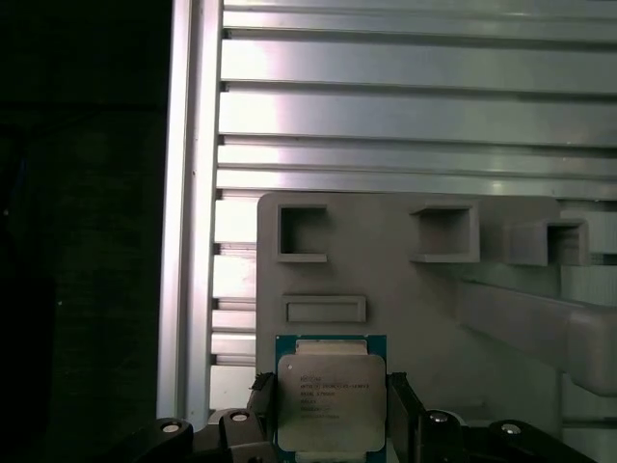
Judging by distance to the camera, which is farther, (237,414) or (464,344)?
(464,344)

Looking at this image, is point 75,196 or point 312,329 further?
point 75,196

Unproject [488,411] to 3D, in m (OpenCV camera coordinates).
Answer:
(0.128, 0.124, 0.269)

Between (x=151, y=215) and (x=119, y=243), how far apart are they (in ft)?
0.414

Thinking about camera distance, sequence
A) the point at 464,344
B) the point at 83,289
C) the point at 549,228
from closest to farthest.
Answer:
the point at 549,228
the point at 464,344
the point at 83,289

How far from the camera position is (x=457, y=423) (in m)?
0.107

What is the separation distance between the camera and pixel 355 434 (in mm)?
148

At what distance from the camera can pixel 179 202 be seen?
27.5 centimetres

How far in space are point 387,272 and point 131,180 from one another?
1.040 m

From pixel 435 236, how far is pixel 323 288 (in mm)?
87

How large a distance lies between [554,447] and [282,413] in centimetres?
9.2

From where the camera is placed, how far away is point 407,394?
0.133m

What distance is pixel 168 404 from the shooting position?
10.74 inches

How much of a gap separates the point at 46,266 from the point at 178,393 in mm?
1076

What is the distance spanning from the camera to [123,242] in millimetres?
1112

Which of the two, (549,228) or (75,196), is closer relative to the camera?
(549,228)

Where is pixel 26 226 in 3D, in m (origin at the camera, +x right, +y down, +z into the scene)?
(-0.831, -0.031, 1.118)

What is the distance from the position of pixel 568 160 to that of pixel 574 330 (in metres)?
0.190

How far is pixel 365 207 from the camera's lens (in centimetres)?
27.3

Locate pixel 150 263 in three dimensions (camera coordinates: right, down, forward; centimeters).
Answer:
(-45.6, 7.9, 110.9)

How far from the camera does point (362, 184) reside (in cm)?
28.0

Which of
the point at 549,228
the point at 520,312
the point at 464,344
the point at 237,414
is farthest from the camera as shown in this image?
the point at 464,344

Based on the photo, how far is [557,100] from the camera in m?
0.281
